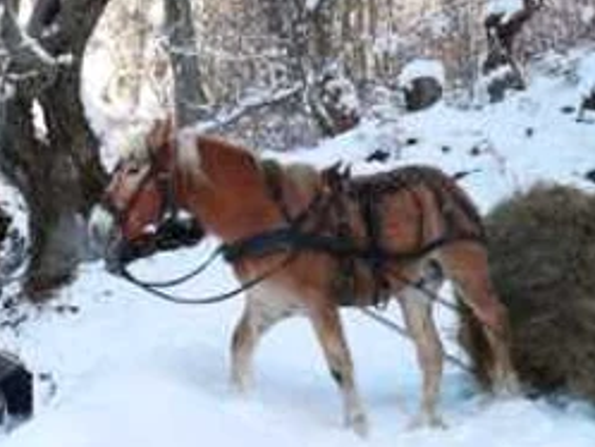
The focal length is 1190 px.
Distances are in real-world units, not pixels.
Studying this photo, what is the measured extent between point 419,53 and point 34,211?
16.4 metres

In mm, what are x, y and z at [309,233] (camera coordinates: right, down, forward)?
(63, 48, 6304)

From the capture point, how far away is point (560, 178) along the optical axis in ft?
42.2

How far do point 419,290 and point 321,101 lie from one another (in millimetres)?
11057

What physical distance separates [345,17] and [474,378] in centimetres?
2147

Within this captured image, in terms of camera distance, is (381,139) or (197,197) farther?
(381,139)

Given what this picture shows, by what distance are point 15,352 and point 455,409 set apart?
488 cm

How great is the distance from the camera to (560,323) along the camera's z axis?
642cm

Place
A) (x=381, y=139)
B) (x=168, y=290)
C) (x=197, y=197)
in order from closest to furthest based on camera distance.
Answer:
(x=197, y=197) → (x=168, y=290) → (x=381, y=139)

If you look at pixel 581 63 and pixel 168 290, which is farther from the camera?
pixel 581 63

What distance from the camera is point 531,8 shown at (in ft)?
54.1

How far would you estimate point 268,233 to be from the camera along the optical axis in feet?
20.5

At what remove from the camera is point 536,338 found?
655cm

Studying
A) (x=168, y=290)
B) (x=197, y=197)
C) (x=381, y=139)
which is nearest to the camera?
(x=197, y=197)

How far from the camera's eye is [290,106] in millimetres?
19419

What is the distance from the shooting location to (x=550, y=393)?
21.7 ft

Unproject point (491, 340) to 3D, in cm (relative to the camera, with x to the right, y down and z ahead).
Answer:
(107, 64, 663)

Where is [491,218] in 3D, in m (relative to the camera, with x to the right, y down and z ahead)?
(1.18, -0.03, 7.25)

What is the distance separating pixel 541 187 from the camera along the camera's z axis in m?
7.19

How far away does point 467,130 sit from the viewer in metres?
14.6

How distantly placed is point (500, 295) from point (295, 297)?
1.29 meters

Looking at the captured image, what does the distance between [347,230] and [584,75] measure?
9192 mm

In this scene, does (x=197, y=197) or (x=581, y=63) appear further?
(x=581, y=63)
